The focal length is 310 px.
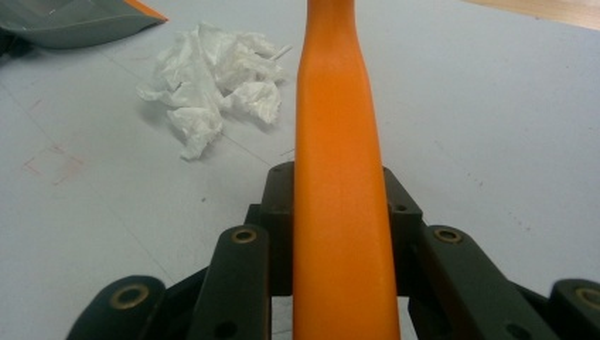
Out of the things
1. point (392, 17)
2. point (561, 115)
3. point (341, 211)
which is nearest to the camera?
point (341, 211)

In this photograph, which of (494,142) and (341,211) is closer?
(341,211)

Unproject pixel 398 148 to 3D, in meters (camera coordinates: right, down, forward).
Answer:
(0.070, -0.015, 0.218)

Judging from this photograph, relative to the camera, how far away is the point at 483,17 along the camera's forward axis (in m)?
0.317

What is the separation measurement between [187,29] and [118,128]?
161mm

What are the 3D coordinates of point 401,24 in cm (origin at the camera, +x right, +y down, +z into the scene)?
(10.7, -15.2, 32.1)

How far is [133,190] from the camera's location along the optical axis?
8.38 inches

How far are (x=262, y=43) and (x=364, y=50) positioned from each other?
9.8 cm

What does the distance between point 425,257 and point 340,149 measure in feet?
0.109

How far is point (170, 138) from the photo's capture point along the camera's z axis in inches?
9.54

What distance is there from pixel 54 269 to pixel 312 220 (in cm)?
18.9

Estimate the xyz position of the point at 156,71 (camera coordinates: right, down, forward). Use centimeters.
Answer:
(-12.3, -8.4, 26.3)

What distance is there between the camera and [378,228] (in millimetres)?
71

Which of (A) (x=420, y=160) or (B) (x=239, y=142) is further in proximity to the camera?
(B) (x=239, y=142)

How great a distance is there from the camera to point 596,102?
0.230 meters

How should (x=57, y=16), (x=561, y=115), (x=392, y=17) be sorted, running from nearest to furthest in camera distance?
(x=561, y=115)
(x=392, y=17)
(x=57, y=16)

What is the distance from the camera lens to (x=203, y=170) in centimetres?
21.9

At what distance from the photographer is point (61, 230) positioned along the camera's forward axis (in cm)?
19.7

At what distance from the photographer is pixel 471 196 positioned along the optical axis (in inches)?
7.50

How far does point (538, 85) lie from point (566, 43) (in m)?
0.075

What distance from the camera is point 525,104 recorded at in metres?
0.236

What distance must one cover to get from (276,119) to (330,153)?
0.558 ft

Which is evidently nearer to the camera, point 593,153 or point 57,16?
point 593,153
